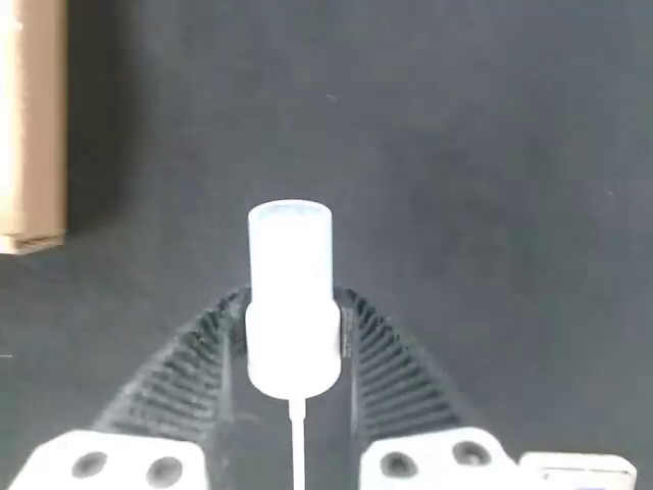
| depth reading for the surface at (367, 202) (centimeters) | 26 |
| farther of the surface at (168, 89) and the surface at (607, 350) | surface at (607, 350) |
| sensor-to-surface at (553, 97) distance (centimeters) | 26 |
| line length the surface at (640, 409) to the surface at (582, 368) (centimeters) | 5 |
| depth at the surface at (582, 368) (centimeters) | 28 |
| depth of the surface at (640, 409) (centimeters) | 28 |
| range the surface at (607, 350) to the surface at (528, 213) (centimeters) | 10 |
